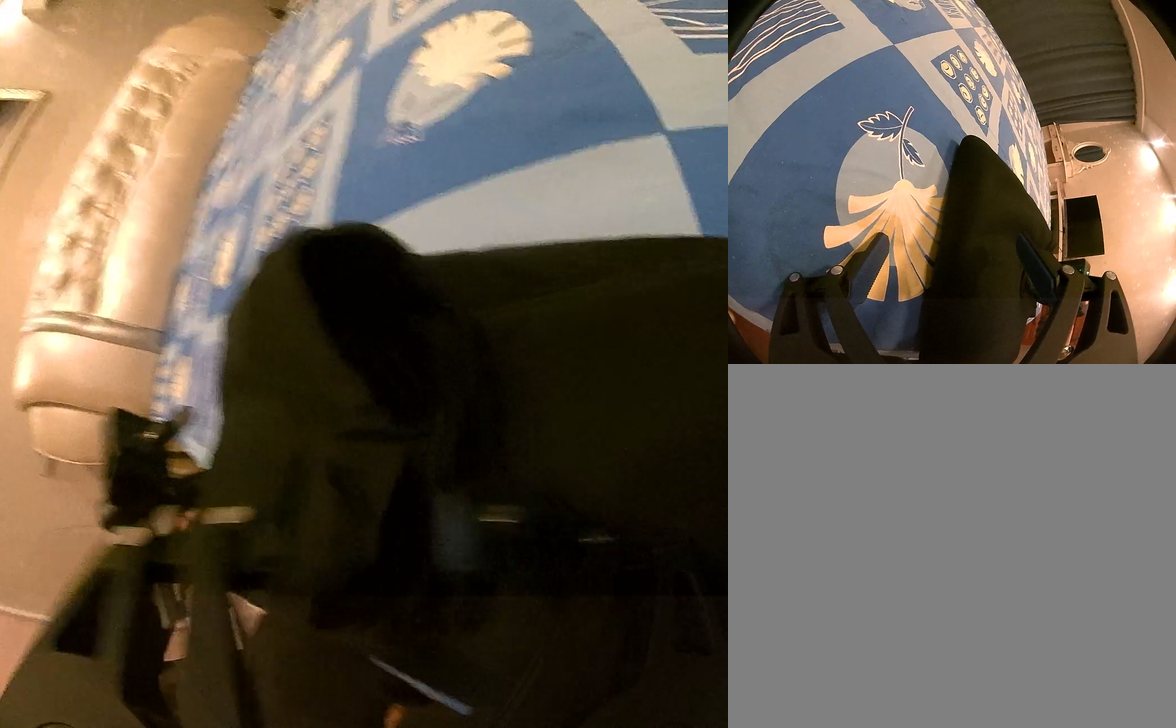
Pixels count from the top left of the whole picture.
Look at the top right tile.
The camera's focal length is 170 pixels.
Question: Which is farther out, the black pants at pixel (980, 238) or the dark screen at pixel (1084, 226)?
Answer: the dark screen

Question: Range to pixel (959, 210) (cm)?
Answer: 15.0 centimeters

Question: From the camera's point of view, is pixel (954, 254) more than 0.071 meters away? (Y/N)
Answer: Y

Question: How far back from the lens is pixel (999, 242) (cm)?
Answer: 15.4 centimeters

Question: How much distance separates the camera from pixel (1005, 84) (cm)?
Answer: 50.2 centimeters

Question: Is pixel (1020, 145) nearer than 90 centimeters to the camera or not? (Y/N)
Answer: Y

